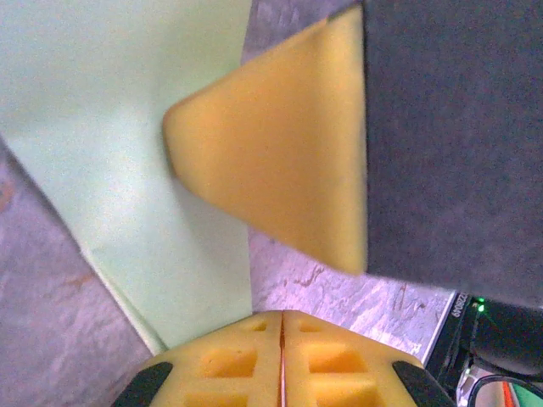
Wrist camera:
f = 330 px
Range to the spot at pixel (180, 101)? Reply in plain English.
Answer: 6.5 cm or so.
Please report the distance between the lens and the paper seen at (127, 127). Reply in plain English.
Answer: About 6.0 cm.
checking depth order, the spot at pixel (281, 293) or the spot at pixel (427, 338) nearer the camera? Reply in plain English.
Answer: The spot at pixel (281, 293) is the nearer one.
Say the depth of the spot at pixel (81, 300). Reply in plain English.
Answer: Close to 5.9 cm.
How far away does the spot at pixel (346, 149) sit from the point where this was shot? Reply in plain English.
Answer: Roughly 4.1 cm.
Estimate the camera's range to the spot at pixel (137, 217). Reply in plain English.
Answer: Around 6.4 cm.
